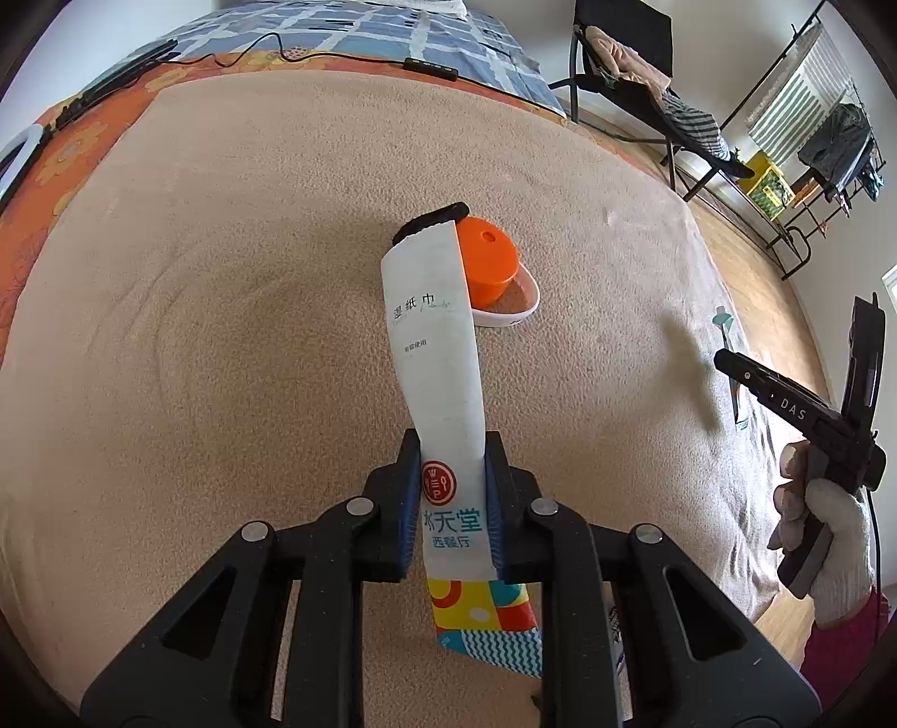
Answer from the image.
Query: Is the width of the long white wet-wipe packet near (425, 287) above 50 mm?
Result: No.
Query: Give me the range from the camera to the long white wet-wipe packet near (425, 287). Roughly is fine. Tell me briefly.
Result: Maybe 124 mm.
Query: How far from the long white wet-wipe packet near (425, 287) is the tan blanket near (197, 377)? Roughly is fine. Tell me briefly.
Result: Just about 103 mm.
